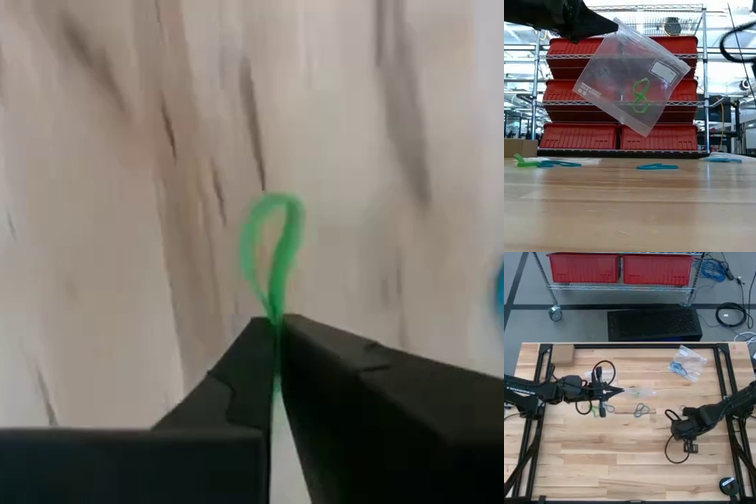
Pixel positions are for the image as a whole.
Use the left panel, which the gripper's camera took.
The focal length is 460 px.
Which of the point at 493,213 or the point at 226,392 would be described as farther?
the point at 493,213

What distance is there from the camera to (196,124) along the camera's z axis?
0.124 metres

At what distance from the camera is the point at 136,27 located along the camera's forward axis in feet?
0.391

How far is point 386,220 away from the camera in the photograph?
5.09 inches

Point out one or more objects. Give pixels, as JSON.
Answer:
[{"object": "green band", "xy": [269, 252]}]

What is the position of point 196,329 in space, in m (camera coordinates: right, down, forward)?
(-0.017, 0.024, 0.138)

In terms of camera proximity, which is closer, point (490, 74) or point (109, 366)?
point (490, 74)

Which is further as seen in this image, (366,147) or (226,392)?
(366,147)

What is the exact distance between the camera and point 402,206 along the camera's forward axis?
0.128m

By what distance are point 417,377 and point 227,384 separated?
1.10 inches

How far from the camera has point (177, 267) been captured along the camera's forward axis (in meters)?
0.134

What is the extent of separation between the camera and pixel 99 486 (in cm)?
3.5

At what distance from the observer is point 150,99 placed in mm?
123

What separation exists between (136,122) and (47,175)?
1.20 inches

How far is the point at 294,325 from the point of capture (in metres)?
0.093

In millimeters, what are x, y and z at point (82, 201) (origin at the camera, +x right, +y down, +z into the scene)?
(-50, -15, 130)

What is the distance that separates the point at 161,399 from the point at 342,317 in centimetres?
6.3

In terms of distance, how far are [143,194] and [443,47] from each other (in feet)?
0.291
